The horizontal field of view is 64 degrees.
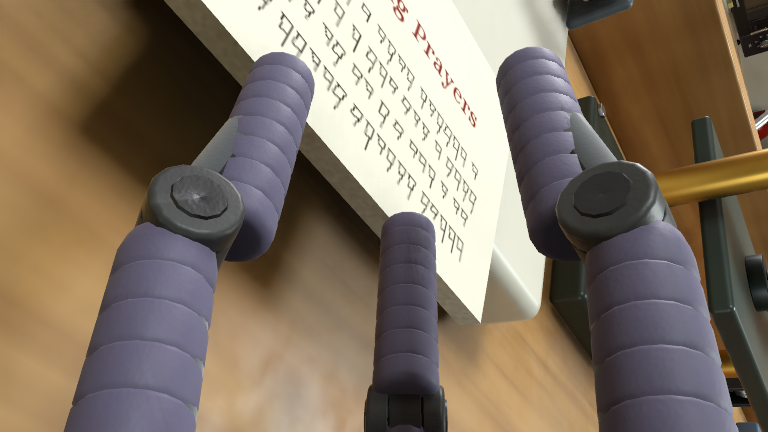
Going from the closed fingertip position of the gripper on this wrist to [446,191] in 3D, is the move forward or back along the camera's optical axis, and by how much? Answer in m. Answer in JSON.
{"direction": "forward", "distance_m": 0.066}

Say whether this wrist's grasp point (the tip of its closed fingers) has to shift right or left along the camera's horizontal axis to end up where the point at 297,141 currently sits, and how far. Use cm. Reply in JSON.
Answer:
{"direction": "left", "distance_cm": 2.0}

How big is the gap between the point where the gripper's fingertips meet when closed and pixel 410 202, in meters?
0.048

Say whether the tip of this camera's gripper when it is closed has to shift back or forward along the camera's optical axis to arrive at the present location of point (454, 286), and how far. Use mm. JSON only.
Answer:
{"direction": "forward", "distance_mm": 59}

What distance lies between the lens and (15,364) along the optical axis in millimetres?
132

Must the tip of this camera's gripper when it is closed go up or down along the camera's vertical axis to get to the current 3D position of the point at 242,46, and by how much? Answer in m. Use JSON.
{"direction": "up", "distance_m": 0.026}

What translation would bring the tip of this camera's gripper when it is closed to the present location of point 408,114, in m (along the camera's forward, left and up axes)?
(0.056, -0.003, 0.020)

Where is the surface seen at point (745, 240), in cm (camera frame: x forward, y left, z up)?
(51.5, -30.6, -2.1)

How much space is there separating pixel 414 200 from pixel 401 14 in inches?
2.43

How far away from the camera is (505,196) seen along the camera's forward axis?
25.5cm

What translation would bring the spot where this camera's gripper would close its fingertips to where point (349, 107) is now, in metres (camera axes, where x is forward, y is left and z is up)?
(0.031, 0.014, 0.018)

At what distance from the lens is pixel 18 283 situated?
0.136m

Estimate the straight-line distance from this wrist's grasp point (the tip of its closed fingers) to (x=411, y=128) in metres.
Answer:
0.058

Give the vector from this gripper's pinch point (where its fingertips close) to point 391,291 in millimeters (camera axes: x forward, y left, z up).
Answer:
(7, 3, -27)

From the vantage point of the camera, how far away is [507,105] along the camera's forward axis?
0.114 meters

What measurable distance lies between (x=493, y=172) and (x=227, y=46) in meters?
0.124

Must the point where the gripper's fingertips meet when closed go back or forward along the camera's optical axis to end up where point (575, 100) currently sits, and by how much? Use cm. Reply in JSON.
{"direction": "back", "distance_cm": 1.9}

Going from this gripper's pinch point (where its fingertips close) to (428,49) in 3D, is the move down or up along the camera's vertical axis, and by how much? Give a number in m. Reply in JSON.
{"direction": "up", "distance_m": 0.045}

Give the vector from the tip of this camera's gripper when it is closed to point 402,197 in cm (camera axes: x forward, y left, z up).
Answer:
(4.4, -0.1, -0.5)

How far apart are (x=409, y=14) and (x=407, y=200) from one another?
0.065 metres
